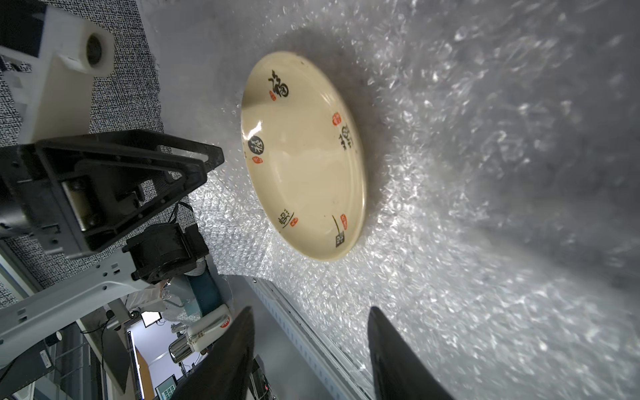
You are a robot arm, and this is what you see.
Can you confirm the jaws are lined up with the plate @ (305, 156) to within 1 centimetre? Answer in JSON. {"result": false}
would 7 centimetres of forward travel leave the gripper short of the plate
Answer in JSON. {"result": true}
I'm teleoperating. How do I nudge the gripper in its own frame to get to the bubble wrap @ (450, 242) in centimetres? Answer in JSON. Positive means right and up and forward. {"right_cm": 7.4, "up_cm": 1.2, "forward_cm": 3.5}
